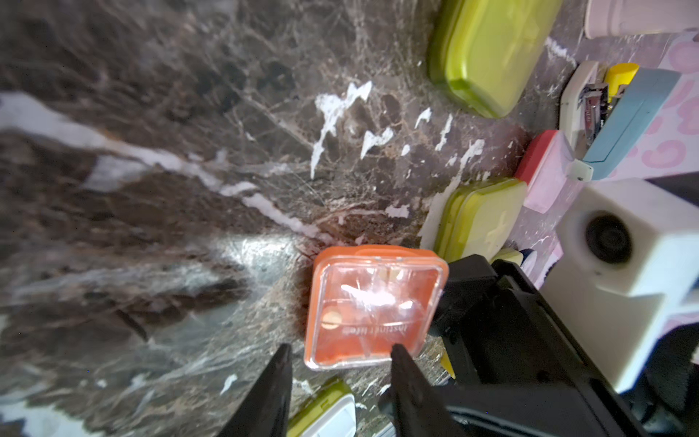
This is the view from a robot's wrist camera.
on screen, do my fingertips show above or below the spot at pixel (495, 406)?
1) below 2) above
2)
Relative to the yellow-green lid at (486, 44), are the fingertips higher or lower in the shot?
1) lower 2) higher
1)
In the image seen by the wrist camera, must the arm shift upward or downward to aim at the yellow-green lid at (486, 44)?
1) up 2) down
1)
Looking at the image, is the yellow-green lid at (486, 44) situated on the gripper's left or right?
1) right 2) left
1)
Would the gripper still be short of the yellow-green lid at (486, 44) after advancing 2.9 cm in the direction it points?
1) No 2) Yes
2)
